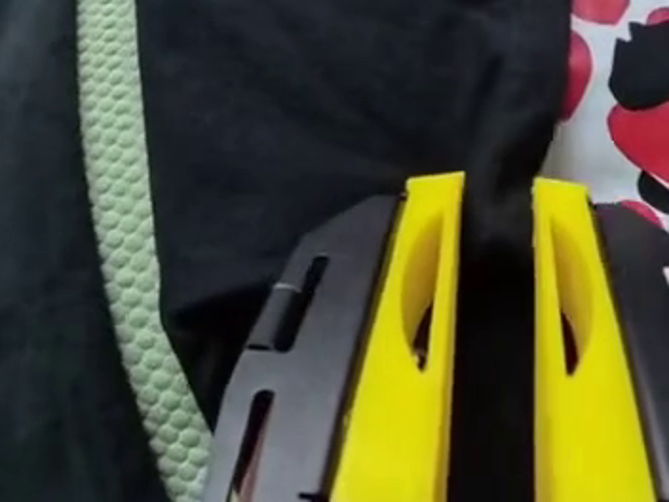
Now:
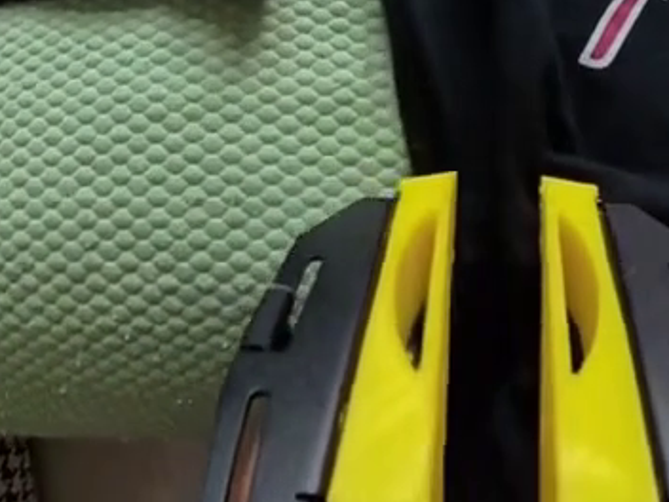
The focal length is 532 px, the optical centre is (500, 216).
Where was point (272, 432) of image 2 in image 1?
on the gripper
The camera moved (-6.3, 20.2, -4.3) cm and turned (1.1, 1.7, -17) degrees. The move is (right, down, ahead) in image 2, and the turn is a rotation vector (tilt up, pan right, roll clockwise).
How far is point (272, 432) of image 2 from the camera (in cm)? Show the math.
In image 1: it moves with the camera, so can't triangulate
Estimated depth ~ 7.0 cm
